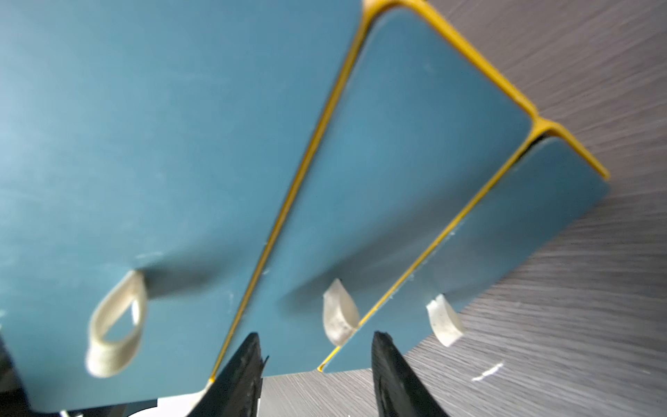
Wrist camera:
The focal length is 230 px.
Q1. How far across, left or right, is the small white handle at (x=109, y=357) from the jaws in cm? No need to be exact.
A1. Left 5 centimeters.

